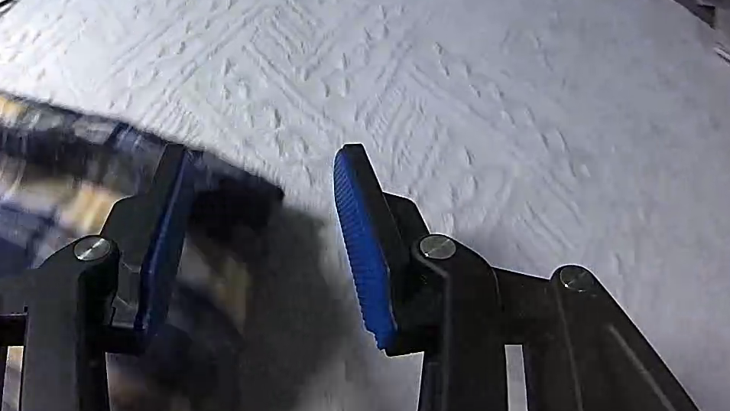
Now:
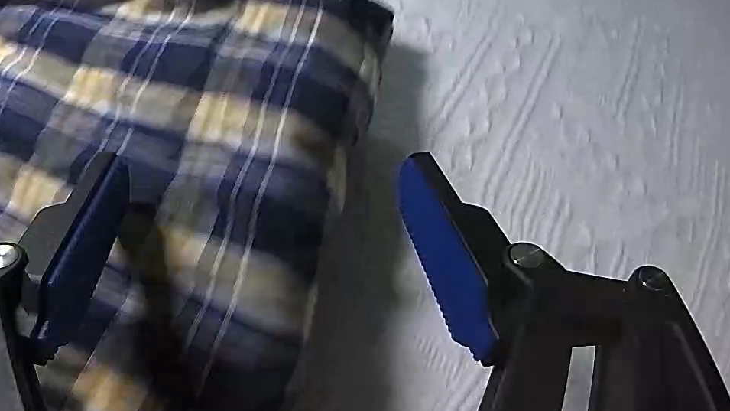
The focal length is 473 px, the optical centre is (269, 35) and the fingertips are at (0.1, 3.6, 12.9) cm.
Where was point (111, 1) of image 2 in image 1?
out of view
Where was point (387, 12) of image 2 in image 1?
[273, 188]
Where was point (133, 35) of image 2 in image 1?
out of view
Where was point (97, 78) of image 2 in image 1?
out of view
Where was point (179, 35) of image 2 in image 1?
out of view
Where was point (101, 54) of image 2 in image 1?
out of view
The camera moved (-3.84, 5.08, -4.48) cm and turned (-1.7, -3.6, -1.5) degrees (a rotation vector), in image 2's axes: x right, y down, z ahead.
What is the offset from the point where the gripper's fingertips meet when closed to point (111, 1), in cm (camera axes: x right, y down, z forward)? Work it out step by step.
In image 1: out of view, so can't triangulate
Depth by eye ≈ 17.4 cm
Right of the camera ≈ -6.1 cm
Down from the camera ≈ -1.3 cm
From the fingertips = (right, down, depth) − fingertips = (-6.1, -1.3, 17.4) − (0.1, 3.6, 12.9) = (-6.2, -4.9, 4.5) cm
Between the fingers? no
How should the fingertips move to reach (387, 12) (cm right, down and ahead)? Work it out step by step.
In image 1: (273, 188)
Lens distortion: small
Without the rotation = (273, 188) rotated by (1.7, 3.6, 1.5) degrees = (299, 173)
Disparity in y = 173 − 12 = 161 px
Pixels from centre = 173 − 35 = 138 px
Depth = (focal length × move down − pixels from centre × move ahead) ÷ disparity = (473 × 5.08 − 138 × (-4.48)) ÷ 161 = (2402.84 − (-618.24)) ÷ 161 = 3021.08 ÷ 161 = 18.8 cm
Right of the camera = (x − centre x) × depth ÷ focal length = (387 − 269) × 18.8 ÷ 473 = 4.7 cm
Down from the camera = (y − centre y) × depth ÷ focal length = (12 − 35) × 18.8 ÷ 473 = -0.9 cm
From the fingertips = (right, down, depth) − fingertips = (4.7, -0.9, 18.8) − (0.1, 3.6, 12.9) = (4.6, -4.5, 5.9) cm
Between the fingers? no
